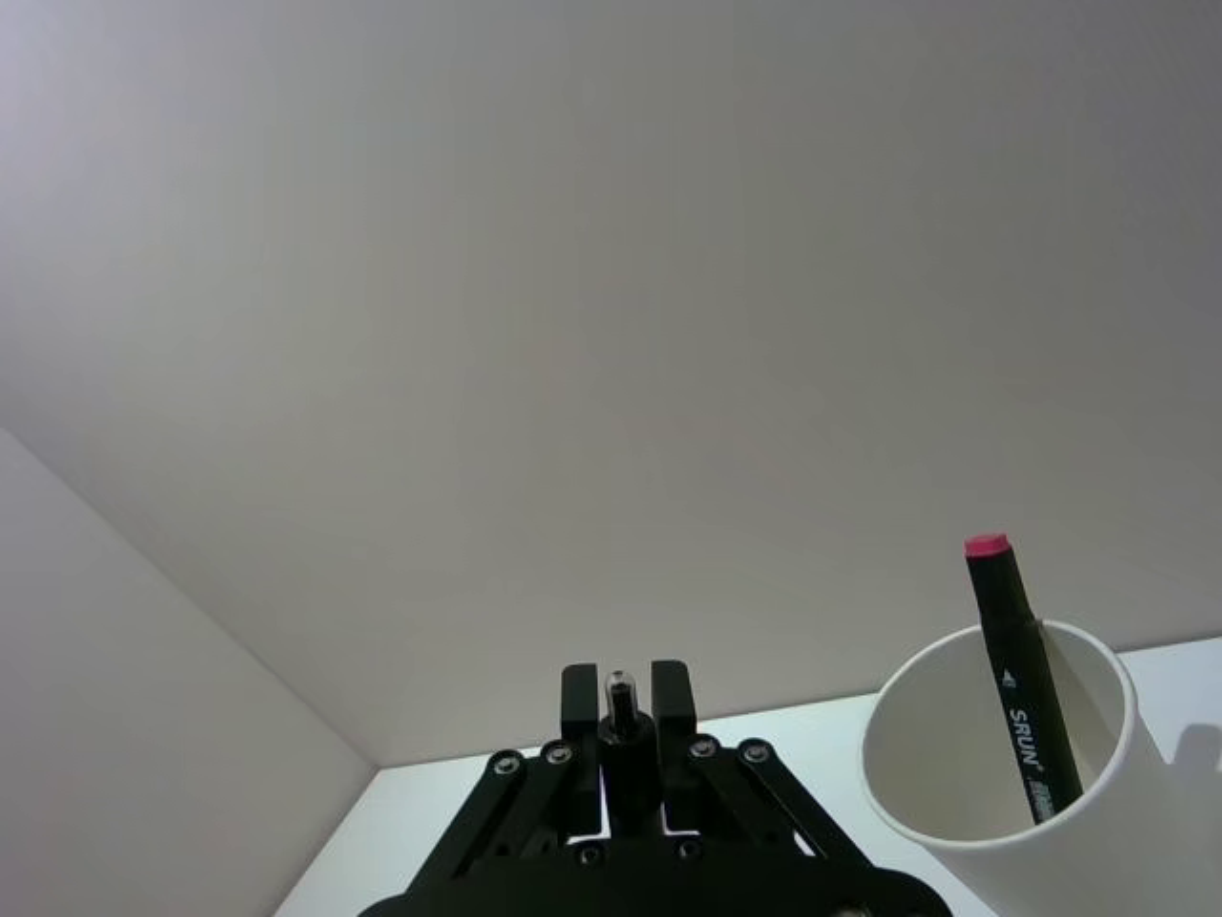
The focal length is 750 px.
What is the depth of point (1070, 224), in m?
0.263
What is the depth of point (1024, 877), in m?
0.209
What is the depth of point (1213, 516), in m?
0.307
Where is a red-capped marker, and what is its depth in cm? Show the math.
Pixel: (1018, 681)
Edge pixels: (996, 683), (1050, 670)
Size in pixels = sqrt((1050 - 996)^2 + (683 - 670)^2) = 56 px
Real size: about 1.7 cm
Depth = focal length * real size / size in pixels = 750 * 1.7 / 56 = 22.8 cm
